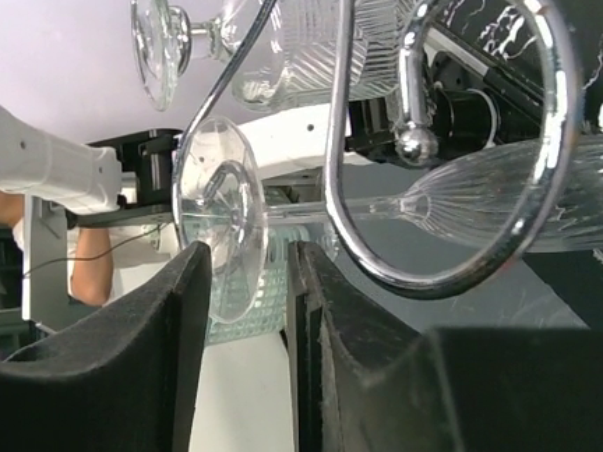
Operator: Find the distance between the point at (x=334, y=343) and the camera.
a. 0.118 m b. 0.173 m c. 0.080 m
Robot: c.
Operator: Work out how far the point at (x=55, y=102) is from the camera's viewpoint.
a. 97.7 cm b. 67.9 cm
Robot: b.
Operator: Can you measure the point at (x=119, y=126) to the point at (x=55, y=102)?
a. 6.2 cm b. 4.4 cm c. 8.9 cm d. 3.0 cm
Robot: c.
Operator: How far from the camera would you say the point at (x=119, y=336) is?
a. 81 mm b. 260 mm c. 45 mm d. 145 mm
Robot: a.
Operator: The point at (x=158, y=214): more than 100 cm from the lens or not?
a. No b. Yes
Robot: a.
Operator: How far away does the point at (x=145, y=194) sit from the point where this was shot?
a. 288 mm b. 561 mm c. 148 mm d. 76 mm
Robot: b.
